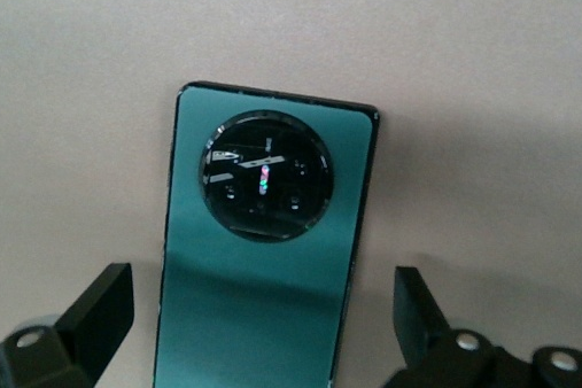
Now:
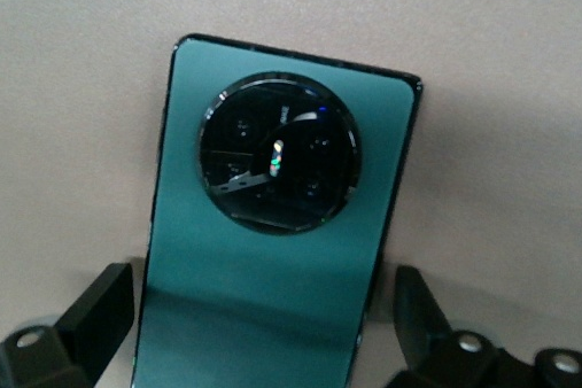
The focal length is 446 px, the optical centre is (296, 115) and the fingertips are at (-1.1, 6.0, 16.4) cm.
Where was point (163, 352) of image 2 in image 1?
[184, 321]
